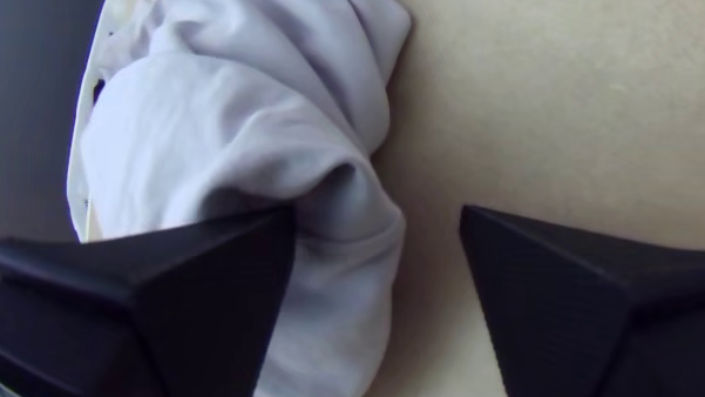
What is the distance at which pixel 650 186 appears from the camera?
0.305 ft

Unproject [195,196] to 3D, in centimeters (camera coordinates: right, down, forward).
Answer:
(-3.7, 0.1, 9.1)

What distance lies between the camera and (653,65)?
89 millimetres

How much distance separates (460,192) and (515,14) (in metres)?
0.07

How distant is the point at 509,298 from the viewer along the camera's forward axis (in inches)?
3.13

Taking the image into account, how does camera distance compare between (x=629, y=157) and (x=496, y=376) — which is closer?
(x=629, y=157)

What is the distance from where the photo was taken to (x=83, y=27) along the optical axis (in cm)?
118.9

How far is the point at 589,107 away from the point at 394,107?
7.7cm

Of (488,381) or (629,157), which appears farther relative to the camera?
(488,381)

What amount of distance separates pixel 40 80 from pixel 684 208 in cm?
168.5

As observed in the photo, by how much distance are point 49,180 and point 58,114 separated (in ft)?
0.83

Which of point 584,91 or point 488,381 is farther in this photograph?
point 488,381

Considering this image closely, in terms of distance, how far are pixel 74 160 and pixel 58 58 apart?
60.1 cm

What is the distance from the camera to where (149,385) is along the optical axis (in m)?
0.05

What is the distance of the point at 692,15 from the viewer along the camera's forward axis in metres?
0.08

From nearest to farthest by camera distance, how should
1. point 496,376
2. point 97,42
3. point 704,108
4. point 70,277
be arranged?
point 70,277, point 704,108, point 496,376, point 97,42

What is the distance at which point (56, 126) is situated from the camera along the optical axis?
121.8 centimetres

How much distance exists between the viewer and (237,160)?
0.297 feet

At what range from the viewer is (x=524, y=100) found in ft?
0.39

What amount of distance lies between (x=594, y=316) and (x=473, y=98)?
0.10m

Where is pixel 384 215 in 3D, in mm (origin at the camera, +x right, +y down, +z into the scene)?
(8, 5, 109)

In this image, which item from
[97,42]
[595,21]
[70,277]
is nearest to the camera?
[70,277]

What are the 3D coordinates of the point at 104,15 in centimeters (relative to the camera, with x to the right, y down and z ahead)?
(-66.9, -43.4, 83.7)
